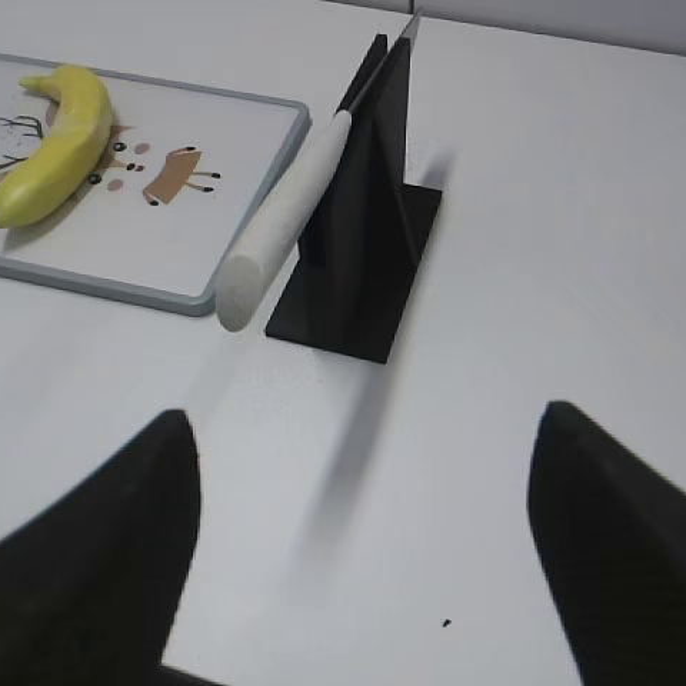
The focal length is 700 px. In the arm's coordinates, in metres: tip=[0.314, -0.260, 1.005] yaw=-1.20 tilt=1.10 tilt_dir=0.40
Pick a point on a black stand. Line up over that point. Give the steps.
Black stand: at (356, 265)
Where the gripper would land: below the picture
Offset right in the picture ≈ -0.013 m
Offset up in the picture ≈ 0.226 m
Picture right, in the arm's axes = (cos(yaw), sin(yaw)) = (cos(-1.20), sin(-1.20)) = (0.362, -0.932)
Picture up, in the arm's axes = (-sin(yaw), cos(yaw)) = (0.932, 0.362)
Move = offset right * picture right + offset up * picture up = -0.013 * (0.362, -0.932) + 0.226 * (0.932, 0.362) = (0.206, 0.094) m
New position = tip + move = (0.314, -0.260) + (0.206, 0.094) = (0.520, -0.166) m
Length of the move = sqrt(0.206^2 + 0.094^2) = 0.226 m
Lined up to begin with (within 0.02 m)? 0.226 >= 0.02, so no
